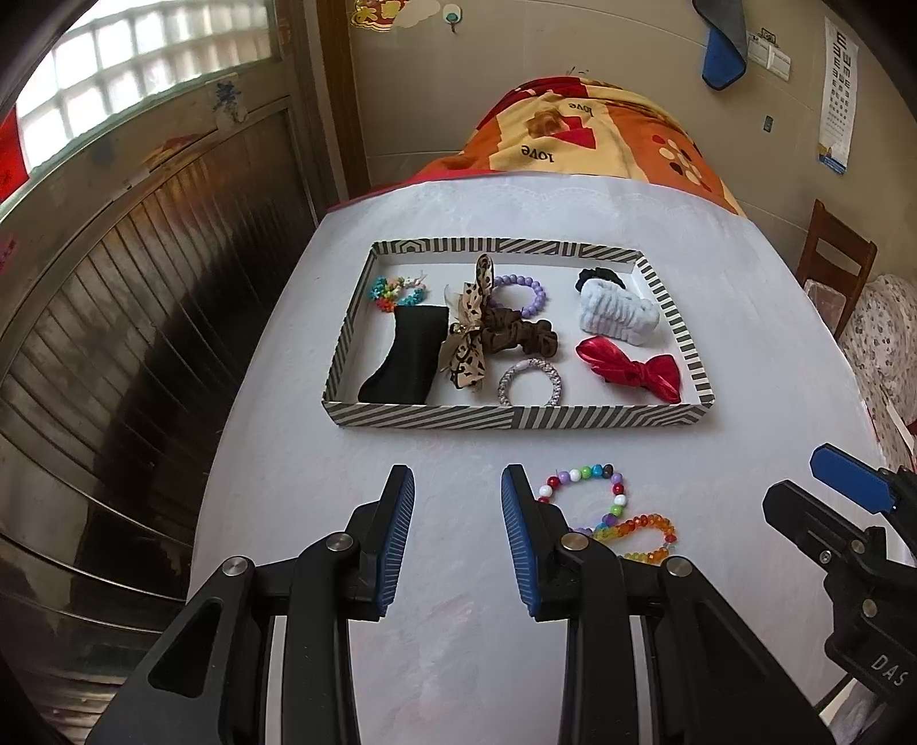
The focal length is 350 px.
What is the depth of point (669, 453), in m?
0.26
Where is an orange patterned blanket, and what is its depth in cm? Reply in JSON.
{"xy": [559, 125], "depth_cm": 50.0}
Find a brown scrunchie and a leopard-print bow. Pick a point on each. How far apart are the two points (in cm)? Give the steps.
Brown scrunchie: pixel (504, 329), depth ~ 31.5 cm
Leopard-print bow: pixel (463, 350), depth ~ 29.3 cm
Gap across the image ~ 4.3 cm
Depth gap = 31.5 - 29.3 = 2.2 cm
Distance = sqrt(gap across the image**2 + depth gap**2) = sqrt(4.3**2 + 2.2**2) = 4.8 cm
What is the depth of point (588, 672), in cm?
4.1
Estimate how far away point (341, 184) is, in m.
0.67
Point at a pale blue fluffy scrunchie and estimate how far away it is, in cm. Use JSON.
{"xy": [612, 311], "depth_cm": 30.5}
